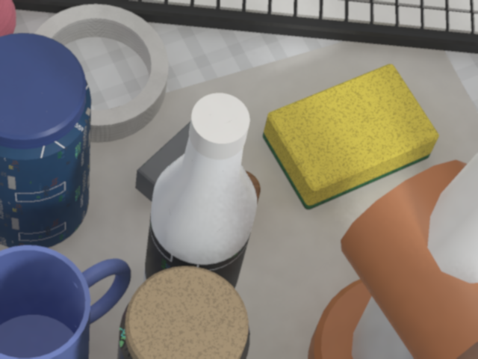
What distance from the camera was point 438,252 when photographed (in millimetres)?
704

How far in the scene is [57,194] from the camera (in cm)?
82.9

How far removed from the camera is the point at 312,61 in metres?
0.989

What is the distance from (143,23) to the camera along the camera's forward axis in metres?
0.959

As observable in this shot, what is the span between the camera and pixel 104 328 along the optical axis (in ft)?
2.870

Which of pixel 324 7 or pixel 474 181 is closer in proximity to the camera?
pixel 474 181

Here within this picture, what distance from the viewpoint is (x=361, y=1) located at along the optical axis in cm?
100.1

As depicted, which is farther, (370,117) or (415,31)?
(415,31)

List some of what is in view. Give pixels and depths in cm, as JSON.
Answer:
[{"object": "bottle", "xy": [205, 196], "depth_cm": 73.1}]

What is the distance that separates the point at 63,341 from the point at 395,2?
35.8 centimetres

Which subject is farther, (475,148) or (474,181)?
(475,148)

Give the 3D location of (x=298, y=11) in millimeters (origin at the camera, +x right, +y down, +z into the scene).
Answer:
(44, -123, 988)

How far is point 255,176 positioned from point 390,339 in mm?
204

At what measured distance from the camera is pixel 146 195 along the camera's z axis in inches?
36.14

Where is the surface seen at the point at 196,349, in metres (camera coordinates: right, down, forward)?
(-0.023, 0.091, 0.724)

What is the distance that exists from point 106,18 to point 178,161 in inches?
9.53

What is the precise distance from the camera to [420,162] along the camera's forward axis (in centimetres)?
95.9

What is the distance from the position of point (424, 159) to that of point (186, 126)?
0.571ft
